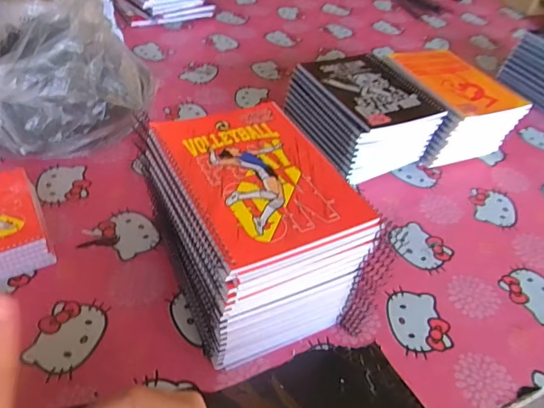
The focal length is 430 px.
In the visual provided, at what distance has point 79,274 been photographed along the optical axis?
20.40 inches

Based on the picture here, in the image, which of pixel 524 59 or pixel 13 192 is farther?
pixel 524 59

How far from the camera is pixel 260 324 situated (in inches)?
16.73

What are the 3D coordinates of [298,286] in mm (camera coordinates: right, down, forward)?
(25, 79, 414)

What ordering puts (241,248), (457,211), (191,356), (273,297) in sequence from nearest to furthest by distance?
(241,248)
(273,297)
(191,356)
(457,211)

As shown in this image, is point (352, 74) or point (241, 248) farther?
point (352, 74)

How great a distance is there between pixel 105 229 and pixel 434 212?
0.494 metres

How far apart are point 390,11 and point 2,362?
4.514 feet

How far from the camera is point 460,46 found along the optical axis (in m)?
1.155

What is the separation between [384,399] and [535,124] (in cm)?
71.5

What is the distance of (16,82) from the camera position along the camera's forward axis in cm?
55.3

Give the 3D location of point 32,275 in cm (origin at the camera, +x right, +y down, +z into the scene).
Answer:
(-29.2, 8.7, 50.7)

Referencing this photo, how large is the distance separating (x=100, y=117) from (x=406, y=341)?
1.700 feet

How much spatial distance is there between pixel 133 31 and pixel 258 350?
2.747 feet

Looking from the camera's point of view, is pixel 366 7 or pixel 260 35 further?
pixel 366 7

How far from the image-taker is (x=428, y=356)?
1.663 feet

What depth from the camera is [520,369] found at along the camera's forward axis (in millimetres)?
509

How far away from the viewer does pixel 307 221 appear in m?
0.376

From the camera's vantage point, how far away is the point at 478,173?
76.7cm

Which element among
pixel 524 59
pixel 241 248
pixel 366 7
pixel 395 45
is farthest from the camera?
pixel 366 7

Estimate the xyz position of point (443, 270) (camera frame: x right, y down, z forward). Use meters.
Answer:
(0.234, 0.090, 0.600)

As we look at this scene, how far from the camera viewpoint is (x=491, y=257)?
0.626m

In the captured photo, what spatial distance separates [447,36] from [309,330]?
3.374ft
